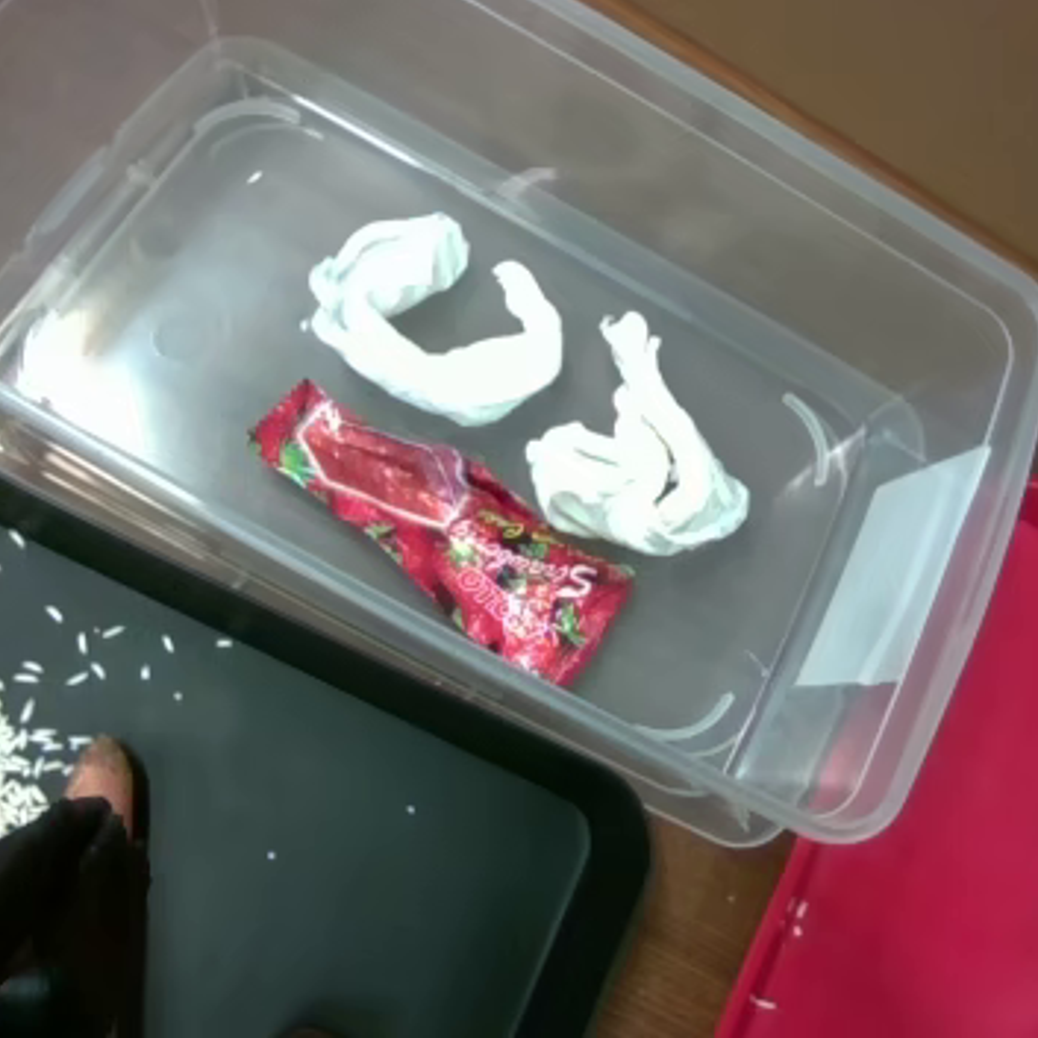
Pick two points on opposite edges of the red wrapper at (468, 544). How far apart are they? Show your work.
Physical size ≈ 13.5 cm
Endpoints: (277, 408), (602, 640)
Apparent size = sqrt((602 - 277)^2 + (640 - 408)^2) = 399 px
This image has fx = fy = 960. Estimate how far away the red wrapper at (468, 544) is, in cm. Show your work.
Depth = focal length * physical size / apparent size = 960 * 13.5 / 399 = 32.5 cm
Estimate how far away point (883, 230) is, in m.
0.302
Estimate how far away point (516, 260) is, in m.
0.366
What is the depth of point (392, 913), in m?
0.301
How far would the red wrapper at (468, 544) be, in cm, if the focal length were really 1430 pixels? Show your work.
Depth = focal length * physical size / apparent size = 1430 * 13.5 / 399 = 48.4 cm
